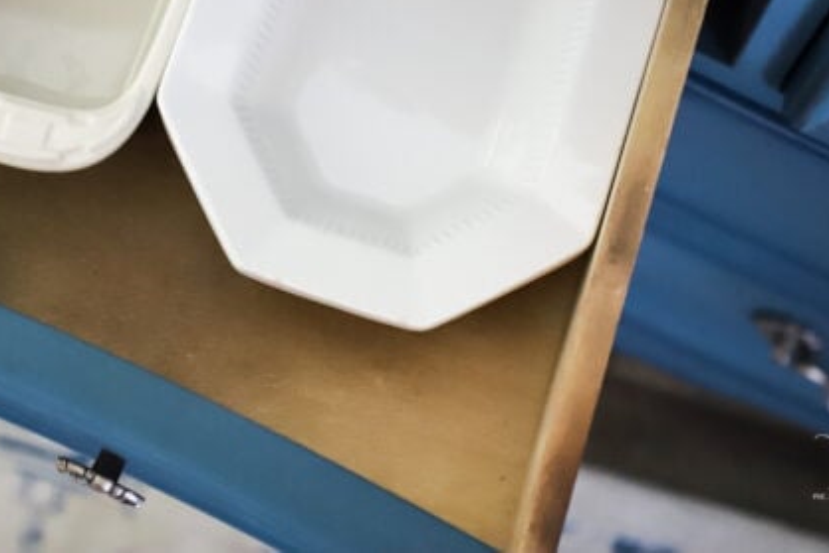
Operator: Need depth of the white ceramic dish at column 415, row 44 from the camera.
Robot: Around 102.9 centimetres.
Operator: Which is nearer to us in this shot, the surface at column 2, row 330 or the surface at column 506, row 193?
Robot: The surface at column 2, row 330.
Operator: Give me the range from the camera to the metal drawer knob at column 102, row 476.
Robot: Around 88.8 centimetres.
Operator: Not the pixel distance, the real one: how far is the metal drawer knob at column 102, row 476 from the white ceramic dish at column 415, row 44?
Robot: Around 27.7 centimetres.
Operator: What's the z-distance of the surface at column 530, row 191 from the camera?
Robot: Around 97.2 centimetres.
